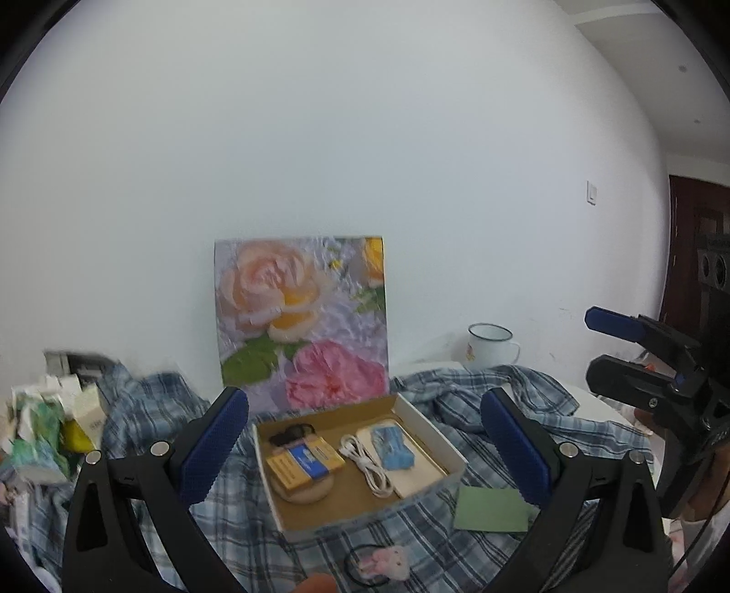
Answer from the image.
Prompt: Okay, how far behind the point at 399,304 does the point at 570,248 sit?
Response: Close to 19.5 cm.

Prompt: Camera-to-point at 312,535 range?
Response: The depth is 22.0 cm.

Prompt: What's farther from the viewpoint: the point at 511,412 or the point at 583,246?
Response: the point at 583,246

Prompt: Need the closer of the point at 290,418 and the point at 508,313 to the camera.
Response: The point at 290,418 is nearer the lens.

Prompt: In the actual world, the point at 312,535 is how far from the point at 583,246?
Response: I'd say 121.2 cm.

